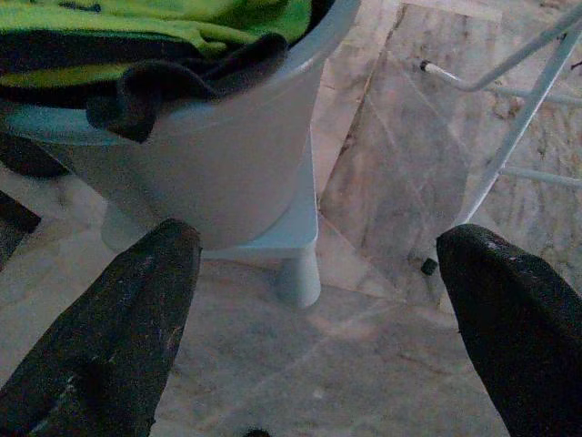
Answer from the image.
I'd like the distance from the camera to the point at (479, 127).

92.0 cm

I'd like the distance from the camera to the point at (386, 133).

90.7 cm

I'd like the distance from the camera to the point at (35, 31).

16.5 cm

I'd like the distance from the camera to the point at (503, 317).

7.5 cm

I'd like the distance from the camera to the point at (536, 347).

6.6 cm

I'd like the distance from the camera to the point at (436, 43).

104.5 cm

